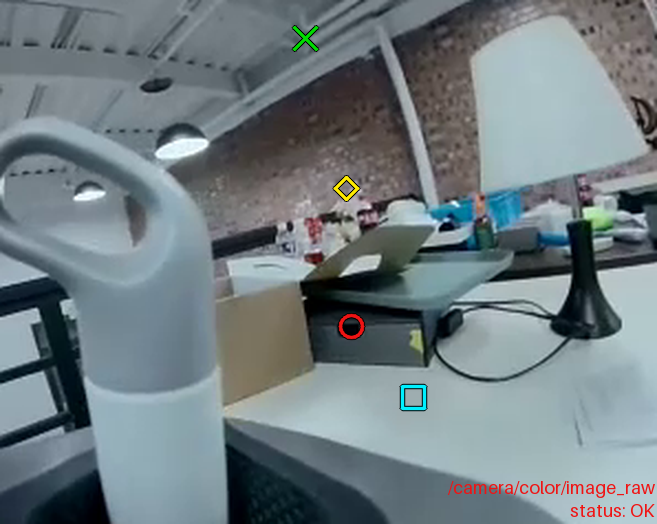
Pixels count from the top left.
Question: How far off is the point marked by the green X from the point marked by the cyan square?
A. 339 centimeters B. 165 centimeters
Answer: A. 339 centimeters

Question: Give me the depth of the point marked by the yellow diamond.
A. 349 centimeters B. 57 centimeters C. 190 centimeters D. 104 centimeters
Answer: A. 349 centimeters

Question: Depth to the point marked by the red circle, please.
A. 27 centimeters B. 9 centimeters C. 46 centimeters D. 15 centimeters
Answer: C. 46 centimeters

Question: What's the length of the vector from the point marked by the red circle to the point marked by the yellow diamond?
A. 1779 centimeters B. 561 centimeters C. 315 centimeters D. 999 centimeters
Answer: C. 315 centimeters

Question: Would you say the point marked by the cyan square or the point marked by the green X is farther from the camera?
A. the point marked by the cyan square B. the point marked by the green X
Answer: B. the point marked by the green X

